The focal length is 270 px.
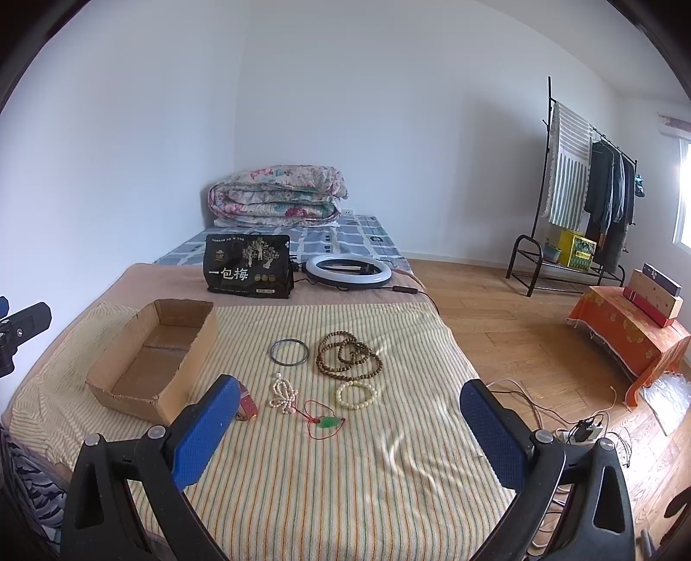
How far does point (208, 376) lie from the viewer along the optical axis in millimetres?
384

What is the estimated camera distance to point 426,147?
160.4cm

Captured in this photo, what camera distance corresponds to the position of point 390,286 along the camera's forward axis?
29.33 inches

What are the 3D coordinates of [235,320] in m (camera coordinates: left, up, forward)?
(0.241, -0.046, 0.536)

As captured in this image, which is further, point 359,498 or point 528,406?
point 528,406

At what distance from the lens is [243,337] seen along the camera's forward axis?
0.490 meters

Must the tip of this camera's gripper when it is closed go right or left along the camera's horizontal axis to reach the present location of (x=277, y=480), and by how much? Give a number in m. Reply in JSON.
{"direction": "left", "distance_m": 0.085}

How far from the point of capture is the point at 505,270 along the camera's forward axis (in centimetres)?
201.1

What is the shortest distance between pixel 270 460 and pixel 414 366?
293 mm

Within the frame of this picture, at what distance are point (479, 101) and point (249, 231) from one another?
6.126 feet

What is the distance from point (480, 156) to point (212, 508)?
2253mm

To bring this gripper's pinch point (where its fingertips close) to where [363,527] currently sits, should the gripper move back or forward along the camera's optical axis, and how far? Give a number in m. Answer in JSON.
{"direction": "forward", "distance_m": 0.080}

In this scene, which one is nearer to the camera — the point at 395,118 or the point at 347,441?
the point at 347,441

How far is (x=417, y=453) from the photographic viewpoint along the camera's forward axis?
0.985 feet

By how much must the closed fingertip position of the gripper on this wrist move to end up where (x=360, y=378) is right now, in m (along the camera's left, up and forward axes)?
(-0.019, -0.093, 0.292)

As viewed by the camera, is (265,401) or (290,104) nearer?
(265,401)

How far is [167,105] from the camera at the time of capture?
68.4cm

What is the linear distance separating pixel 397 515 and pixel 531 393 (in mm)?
873

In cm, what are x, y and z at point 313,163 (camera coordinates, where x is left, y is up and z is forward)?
(23.7, 93.6, 164.8)

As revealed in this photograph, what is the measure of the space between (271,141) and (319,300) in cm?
148.8

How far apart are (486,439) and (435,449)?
0.932 ft

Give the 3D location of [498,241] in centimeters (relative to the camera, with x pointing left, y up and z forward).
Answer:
(-126.0, 49.1, 194.0)

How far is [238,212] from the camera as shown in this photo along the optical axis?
50.29 inches

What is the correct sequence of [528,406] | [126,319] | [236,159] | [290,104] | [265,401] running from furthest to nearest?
[236,159]
[290,104]
[528,406]
[126,319]
[265,401]

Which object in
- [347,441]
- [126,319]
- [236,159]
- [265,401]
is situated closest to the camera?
[347,441]

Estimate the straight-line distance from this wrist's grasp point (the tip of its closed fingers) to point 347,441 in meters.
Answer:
0.239

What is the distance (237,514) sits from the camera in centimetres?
20.3
